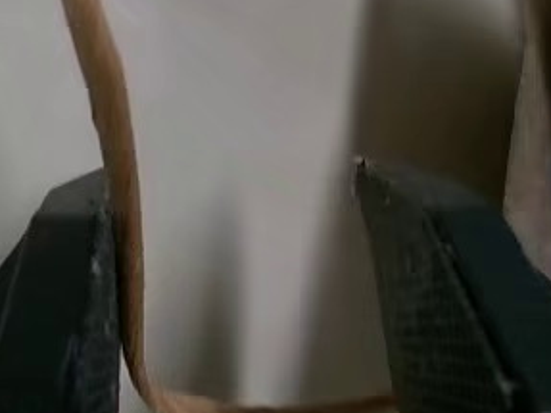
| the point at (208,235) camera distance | 4.9 inches |
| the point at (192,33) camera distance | 5.2 inches |
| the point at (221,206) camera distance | 5.1 inches |
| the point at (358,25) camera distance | 6.6 inches |
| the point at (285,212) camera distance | 5.6 inches |
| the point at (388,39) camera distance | 6.9 inches |
